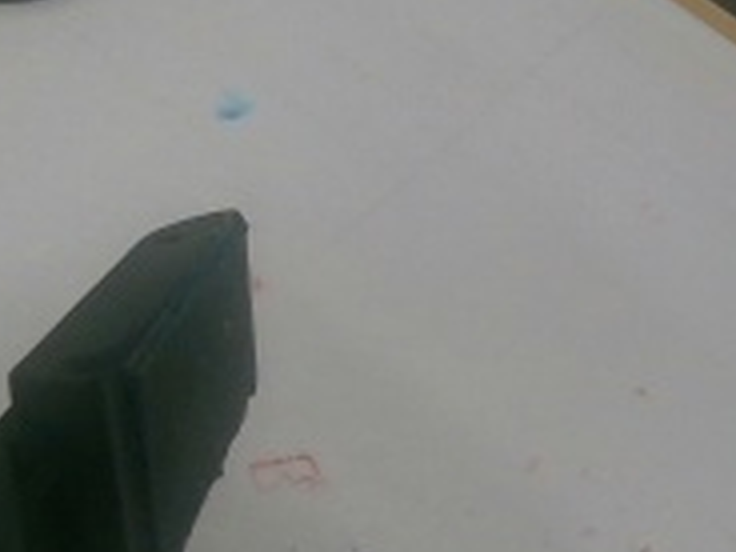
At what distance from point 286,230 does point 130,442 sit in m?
0.143

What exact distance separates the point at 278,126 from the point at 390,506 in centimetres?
11.1

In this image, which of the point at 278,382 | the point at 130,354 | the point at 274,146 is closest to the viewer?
the point at 130,354

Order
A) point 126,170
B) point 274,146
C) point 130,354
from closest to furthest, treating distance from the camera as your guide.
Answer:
1. point 130,354
2. point 126,170
3. point 274,146

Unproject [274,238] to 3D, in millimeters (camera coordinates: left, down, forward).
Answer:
(21, -9, 209)

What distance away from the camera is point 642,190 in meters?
0.284

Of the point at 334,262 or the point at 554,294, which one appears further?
the point at 554,294

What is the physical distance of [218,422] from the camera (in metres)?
0.089

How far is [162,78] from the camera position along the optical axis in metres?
0.232

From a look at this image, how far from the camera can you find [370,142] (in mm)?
247

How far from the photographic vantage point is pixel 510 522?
0.179 m

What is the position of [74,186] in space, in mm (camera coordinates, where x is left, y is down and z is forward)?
(63, -20, 197)

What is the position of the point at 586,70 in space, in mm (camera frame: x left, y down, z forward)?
(-84, -80, 326)

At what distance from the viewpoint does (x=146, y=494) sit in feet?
0.239

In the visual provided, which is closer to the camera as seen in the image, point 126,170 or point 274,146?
point 126,170

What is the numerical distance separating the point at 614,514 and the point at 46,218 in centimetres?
13.7

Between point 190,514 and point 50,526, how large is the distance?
0.046 ft

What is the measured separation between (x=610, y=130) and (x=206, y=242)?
0.242 metres

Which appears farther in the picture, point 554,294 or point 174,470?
point 554,294

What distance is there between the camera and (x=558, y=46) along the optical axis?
33.1 centimetres

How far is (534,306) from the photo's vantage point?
226 mm

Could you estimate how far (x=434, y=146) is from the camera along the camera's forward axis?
0.841ft
